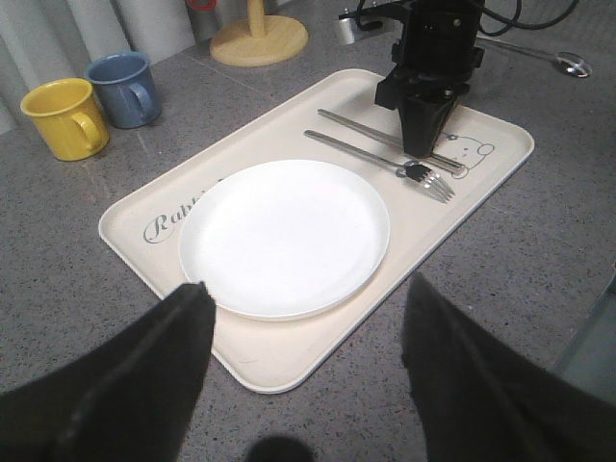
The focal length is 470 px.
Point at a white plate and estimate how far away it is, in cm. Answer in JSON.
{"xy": [287, 236], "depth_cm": 42.6}
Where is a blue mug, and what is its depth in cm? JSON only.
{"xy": [120, 76], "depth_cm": 58.2}
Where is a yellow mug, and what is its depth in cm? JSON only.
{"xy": [63, 110], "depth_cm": 49.9}
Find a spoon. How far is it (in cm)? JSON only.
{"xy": [572, 64], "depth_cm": 59.2}
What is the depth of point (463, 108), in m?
0.538
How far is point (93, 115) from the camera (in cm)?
53.0
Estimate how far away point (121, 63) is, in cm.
58.1
